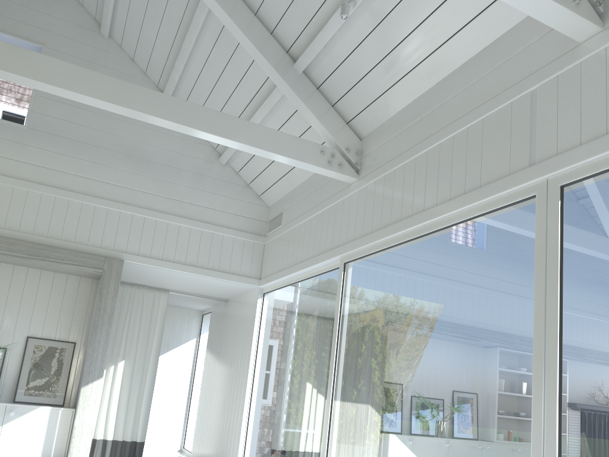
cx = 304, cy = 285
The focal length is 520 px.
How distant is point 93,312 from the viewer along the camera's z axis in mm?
6007

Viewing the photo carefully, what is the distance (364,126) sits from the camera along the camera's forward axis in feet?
15.1

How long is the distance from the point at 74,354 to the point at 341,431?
336 centimetres

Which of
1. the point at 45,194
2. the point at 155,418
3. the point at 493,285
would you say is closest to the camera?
the point at 493,285

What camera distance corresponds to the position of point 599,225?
244 centimetres

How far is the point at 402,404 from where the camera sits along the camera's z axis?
11.6 feet

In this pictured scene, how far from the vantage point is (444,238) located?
3.46m

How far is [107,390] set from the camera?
6.87 m

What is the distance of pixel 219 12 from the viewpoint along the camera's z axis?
4.35 meters

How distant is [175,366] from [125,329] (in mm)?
2129

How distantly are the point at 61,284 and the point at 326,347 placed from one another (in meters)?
3.22

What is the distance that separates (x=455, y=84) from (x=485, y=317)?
1.67m

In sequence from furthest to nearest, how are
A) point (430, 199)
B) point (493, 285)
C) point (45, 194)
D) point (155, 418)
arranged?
point (155, 418) > point (45, 194) > point (430, 199) > point (493, 285)

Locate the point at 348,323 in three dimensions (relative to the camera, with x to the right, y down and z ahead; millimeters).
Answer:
(368, 315, 4419)

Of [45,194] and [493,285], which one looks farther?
[45,194]

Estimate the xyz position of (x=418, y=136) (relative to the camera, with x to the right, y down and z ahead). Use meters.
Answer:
(0.85, -1.11, 3.90)

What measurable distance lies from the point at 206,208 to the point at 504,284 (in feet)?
14.1

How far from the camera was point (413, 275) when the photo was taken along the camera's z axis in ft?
12.2

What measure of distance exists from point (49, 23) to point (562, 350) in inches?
247

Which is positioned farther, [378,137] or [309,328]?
[309,328]

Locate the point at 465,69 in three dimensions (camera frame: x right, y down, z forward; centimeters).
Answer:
(108, -146, 353)

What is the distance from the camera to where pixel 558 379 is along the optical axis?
97.5 inches

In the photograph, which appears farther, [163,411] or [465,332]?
[163,411]
